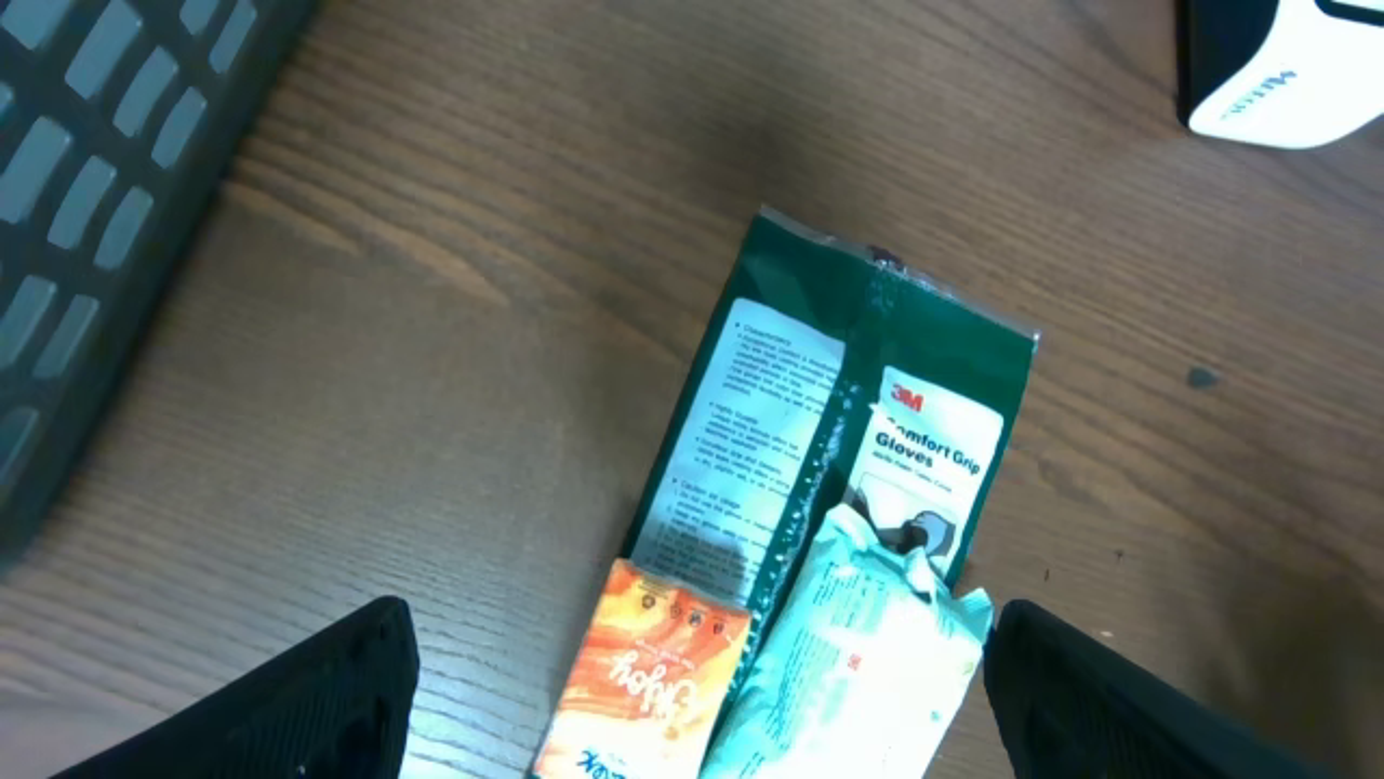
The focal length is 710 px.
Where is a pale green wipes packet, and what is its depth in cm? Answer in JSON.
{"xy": [868, 663], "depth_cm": 24.8}
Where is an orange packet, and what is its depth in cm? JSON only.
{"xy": [645, 689], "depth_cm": 23.2}
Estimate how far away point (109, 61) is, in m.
0.178
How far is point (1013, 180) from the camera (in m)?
0.331
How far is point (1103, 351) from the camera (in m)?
0.327
